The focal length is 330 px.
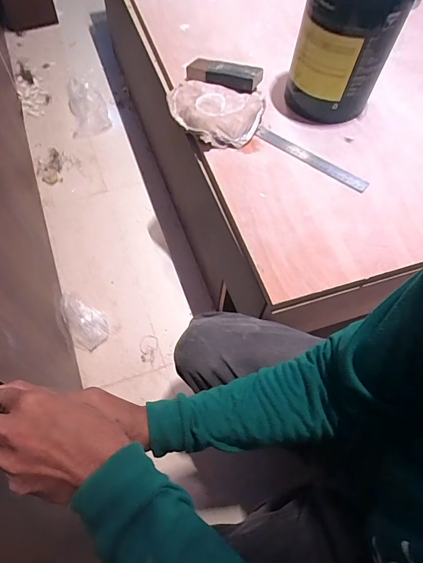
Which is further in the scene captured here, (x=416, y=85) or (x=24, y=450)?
(x=416, y=85)

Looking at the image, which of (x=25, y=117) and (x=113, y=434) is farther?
(x=25, y=117)

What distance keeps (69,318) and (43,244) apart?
237 mm

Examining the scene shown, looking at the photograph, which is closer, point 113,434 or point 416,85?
point 113,434

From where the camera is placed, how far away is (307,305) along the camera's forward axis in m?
0.549

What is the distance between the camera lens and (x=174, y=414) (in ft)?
1.142

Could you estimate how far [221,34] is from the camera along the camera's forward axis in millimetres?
916

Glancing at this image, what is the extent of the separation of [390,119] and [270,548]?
75.9cm

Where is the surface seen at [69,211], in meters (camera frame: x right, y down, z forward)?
(-0.431, -0.198, 1.029)

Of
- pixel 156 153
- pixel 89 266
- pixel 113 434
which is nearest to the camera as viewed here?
pixel 113 434

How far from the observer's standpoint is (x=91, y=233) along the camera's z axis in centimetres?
99.7

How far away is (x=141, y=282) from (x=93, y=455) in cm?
71.3

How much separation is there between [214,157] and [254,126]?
97 mm

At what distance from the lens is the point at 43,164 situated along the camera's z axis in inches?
43.68

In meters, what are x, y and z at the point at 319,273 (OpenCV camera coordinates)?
(0.166, -0.005, 0.543)

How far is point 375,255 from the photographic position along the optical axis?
0.565 meters

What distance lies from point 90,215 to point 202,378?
73.1 cm

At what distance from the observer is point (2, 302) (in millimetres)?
479

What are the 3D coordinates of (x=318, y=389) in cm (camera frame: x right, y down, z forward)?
(11.7, 12.2, 36.0)

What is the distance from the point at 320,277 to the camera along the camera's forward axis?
538 mm

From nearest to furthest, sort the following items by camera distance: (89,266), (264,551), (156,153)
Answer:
(264,551) < (89,266) < (156,153)

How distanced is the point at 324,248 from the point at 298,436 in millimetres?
318

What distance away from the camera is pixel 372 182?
644 mm
